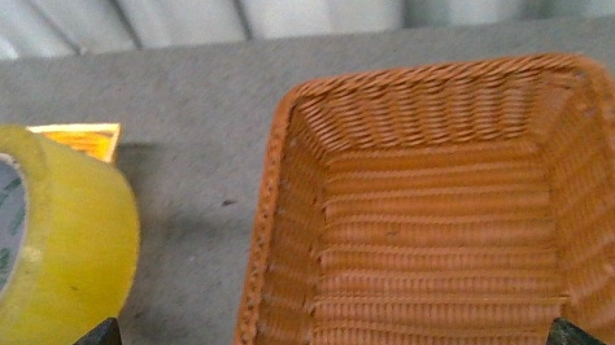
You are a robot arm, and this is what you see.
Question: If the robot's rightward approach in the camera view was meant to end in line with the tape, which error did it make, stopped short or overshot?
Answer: overshot

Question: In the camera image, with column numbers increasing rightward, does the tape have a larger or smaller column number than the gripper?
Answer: smaller

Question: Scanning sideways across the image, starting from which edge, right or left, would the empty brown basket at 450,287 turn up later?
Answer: left

